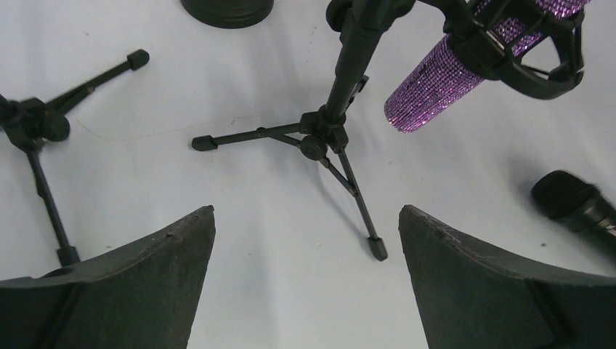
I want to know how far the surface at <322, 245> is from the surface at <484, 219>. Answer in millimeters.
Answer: 169
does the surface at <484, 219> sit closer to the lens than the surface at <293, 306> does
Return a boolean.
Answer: False
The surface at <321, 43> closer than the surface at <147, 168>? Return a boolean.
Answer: False
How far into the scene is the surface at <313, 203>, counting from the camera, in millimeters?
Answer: 288
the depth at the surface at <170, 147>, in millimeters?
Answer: 287
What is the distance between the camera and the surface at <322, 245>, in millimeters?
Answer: 274
